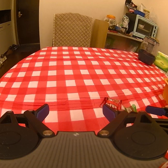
Prompt: Distance, pixel x=131, y=130 to pixel x=63, y=69? [mm] Roughly is fine.
Response: About 300 mm

Prompt: What's the range from the camera to the red snack @ x=112, y=103? [mm] Roughly is fine.
Response: About 226 mm

Prompt: Say how much deeper pixel x=125, y=46 sits than pixel x=63, y=69. [mm] Roughly is fine.
Response: About 1023 mm

Prompt: Depth to the green candy @ x=130, y=108, please. [mm] Roughly is fine.
Response: About 219 mm

